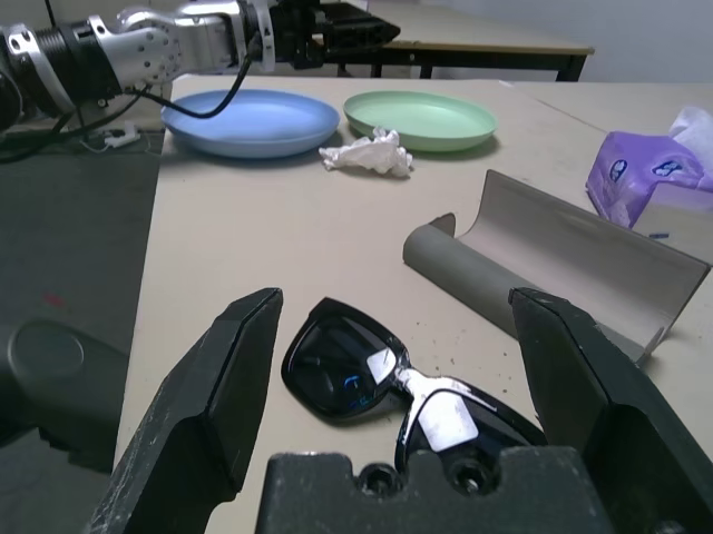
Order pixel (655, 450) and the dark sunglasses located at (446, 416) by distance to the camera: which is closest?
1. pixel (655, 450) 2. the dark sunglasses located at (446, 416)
1. pixel (655, 450)
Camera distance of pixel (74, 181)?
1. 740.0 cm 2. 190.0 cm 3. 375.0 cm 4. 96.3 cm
2. 190.0 cm
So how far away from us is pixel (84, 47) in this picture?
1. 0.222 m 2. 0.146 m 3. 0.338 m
3. 0.338 m
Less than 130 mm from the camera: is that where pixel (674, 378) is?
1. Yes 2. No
2. No
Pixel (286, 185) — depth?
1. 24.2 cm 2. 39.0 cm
2. 39.0 cm
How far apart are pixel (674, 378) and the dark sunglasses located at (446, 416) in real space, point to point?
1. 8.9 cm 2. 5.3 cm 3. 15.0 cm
3. 15.0 cm
